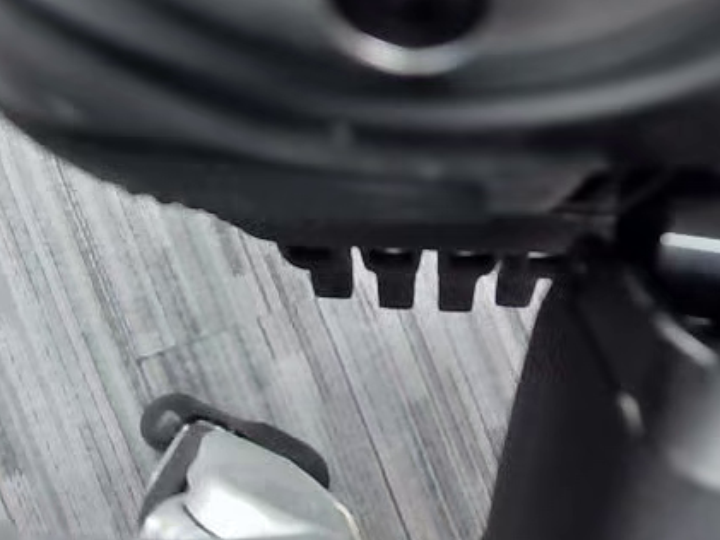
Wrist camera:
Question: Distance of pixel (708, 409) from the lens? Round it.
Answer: 4 cm

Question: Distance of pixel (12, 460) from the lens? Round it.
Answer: 53 cm

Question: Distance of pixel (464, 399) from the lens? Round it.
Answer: 62 cm

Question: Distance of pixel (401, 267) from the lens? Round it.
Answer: 13 cm

